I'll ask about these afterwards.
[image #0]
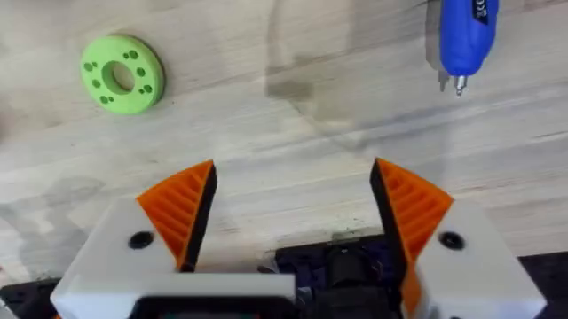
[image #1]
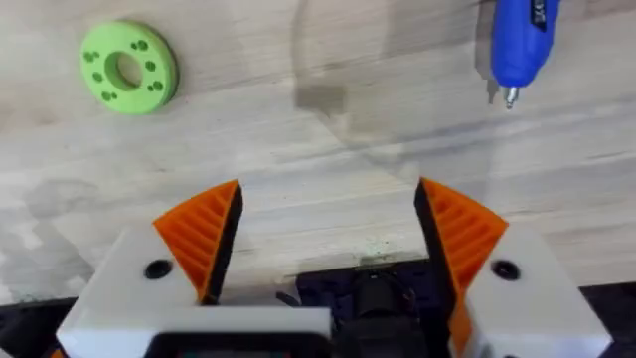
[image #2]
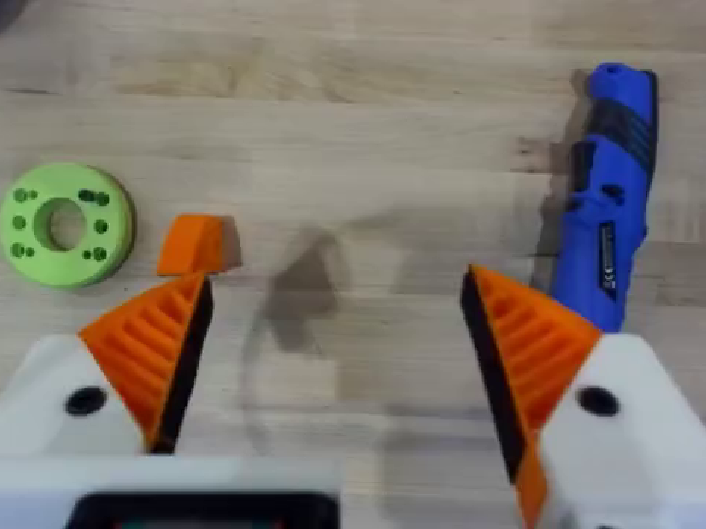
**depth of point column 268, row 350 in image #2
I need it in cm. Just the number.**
39.0

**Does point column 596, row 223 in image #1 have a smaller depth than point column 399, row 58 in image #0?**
No.

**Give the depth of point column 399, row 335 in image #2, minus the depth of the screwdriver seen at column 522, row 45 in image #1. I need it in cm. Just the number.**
9.7

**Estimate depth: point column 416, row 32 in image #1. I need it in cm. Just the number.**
33.7

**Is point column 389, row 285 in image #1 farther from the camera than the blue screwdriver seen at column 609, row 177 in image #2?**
Yes.

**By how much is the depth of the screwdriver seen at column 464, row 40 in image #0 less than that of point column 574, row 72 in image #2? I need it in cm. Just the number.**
10.1

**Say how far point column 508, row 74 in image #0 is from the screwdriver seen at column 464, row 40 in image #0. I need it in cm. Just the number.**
8.9

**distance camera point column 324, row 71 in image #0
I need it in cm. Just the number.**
35.9

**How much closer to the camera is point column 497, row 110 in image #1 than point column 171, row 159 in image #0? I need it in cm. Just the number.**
6.3

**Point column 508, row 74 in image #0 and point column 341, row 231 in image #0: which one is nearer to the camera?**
point column 508, row 74 in image #0

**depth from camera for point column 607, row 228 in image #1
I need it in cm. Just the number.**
40.7

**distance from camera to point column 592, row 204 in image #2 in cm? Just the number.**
35.9

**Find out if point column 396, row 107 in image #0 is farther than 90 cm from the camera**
No.

